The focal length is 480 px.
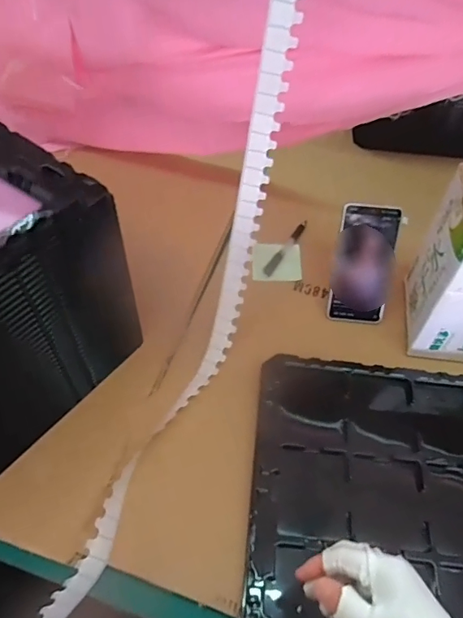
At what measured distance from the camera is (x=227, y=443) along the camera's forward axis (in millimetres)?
570

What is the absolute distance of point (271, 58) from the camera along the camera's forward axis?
1.460 feet

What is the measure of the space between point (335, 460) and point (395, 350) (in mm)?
188

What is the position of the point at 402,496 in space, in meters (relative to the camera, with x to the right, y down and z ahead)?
(0.188, 0.206, 0.529)

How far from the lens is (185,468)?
0.56 meters

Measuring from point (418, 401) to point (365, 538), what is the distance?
1.009ft

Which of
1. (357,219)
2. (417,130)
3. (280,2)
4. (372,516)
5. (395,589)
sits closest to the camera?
(395,589)

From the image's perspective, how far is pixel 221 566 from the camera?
50.8 centimetres

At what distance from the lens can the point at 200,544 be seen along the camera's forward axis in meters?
0.52

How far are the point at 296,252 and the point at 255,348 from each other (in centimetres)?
20.8

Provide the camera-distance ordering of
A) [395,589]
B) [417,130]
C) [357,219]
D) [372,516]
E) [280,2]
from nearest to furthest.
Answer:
[395,589] < [280,2] < [372,516] < [357,219] < [417,130]

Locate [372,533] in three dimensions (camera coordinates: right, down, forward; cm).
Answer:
(15.1, 24.0, 51.5)

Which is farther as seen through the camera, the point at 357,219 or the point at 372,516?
the point at 357,219

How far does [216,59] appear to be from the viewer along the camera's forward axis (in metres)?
0.72

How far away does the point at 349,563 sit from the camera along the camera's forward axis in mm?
381

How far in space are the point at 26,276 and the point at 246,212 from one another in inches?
10.00

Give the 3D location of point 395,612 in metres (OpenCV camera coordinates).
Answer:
(0.118, 0.219, 0.348)

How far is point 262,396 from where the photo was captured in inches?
23.86

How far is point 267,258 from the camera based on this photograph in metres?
0.75

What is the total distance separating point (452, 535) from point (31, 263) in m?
0.50

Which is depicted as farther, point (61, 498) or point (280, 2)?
point (61, 498)

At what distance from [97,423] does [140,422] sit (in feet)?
0.18

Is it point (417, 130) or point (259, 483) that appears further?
point (417, 130)
